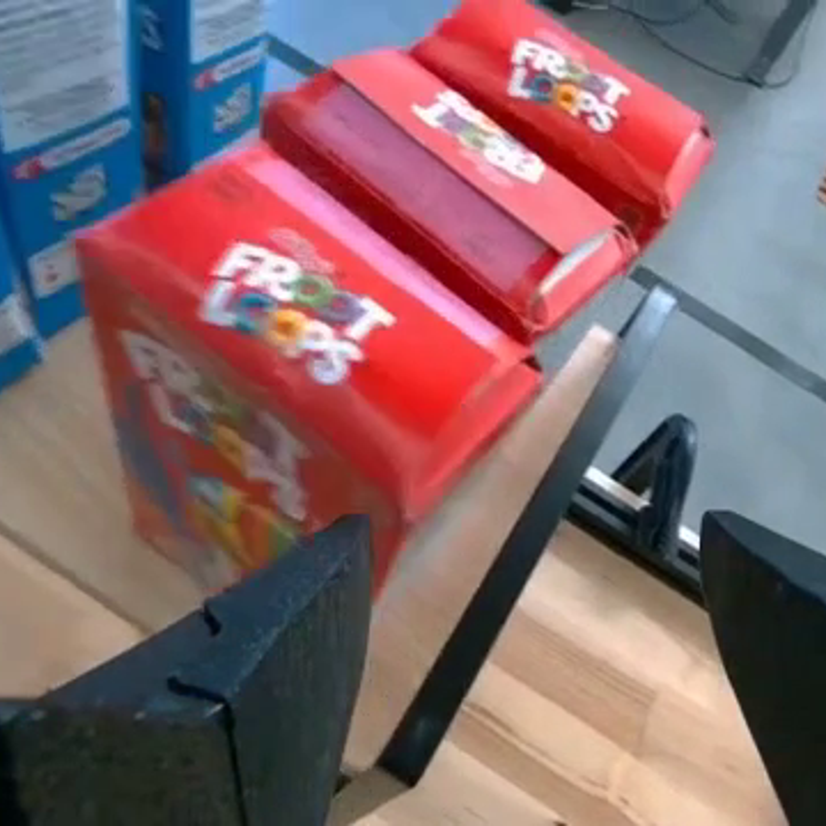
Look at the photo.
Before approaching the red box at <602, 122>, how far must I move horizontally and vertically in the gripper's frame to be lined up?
1.8 centimeters to the right, then 5.9 centimeters up
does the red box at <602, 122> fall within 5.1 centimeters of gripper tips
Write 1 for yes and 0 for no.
0
